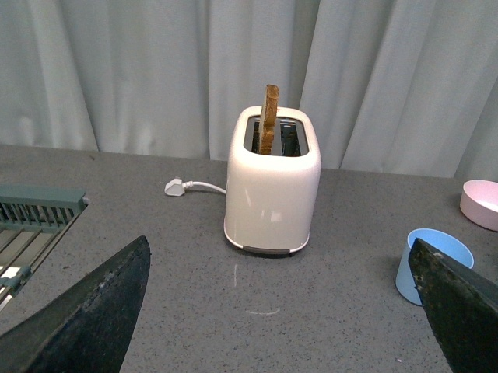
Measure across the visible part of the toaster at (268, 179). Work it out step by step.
Physical size ≈ 12.2 cm
Endpoints: (227, 177), (317, 183)
Size in pixels = √((317 - 227)² + (183 - 177)²) = 90 px
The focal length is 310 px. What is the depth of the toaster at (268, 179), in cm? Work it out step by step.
Distance = focal length · physical size / size in pixels = 310 · 12.2 / 90 = 42.0 cm
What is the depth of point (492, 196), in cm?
62.7
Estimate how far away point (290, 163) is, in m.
0.394
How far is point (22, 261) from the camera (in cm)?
51.5
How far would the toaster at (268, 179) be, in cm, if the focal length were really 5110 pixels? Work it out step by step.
Distance = focal length · physical size / size in pixels = 5110 · 12.2 / 90 = 692.7 cm
